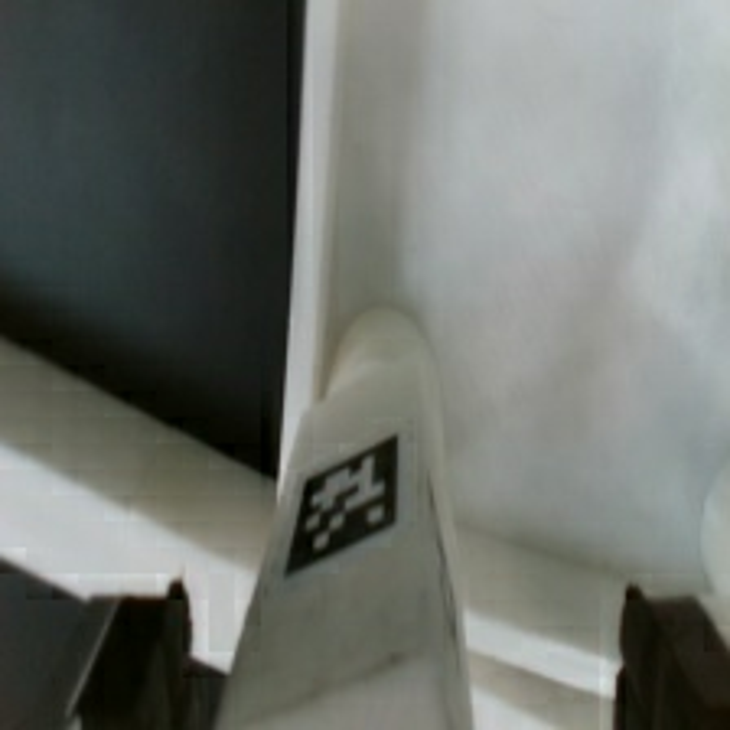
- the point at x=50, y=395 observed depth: 15 centimetres
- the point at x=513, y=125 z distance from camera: 14 centimetres
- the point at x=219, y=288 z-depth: 15 centimetres
